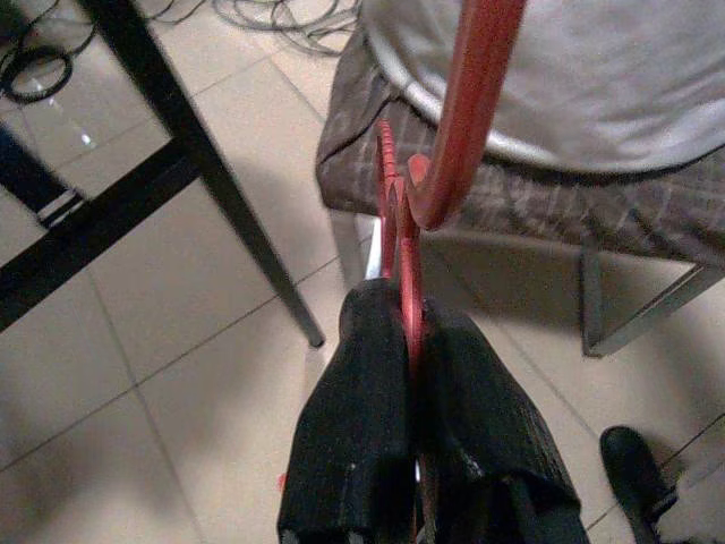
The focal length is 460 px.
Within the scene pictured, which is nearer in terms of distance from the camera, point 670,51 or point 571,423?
point 670,51

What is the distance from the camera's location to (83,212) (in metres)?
0.33

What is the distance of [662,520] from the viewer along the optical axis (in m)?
0.60

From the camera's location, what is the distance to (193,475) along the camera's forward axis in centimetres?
71.7

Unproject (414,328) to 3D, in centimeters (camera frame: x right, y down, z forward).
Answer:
(0.8, 0.9, 7.9)

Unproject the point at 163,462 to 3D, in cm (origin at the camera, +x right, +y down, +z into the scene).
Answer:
(-32.6, 30.3, 73.0)

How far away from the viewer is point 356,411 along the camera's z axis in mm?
61

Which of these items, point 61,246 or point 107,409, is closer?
point 61,246

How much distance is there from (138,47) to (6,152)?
0.11 meters

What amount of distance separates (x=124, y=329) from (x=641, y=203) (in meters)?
0.82

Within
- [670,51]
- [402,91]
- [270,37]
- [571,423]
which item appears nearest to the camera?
[670,51]

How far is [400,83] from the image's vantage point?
406 mm

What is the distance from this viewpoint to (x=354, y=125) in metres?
0.42

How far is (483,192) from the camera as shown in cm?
39.4

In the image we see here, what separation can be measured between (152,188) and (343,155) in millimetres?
164

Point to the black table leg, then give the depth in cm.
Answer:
[214, 183], 38.4 cm

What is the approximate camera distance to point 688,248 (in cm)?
39.2

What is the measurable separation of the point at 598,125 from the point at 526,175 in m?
0.08
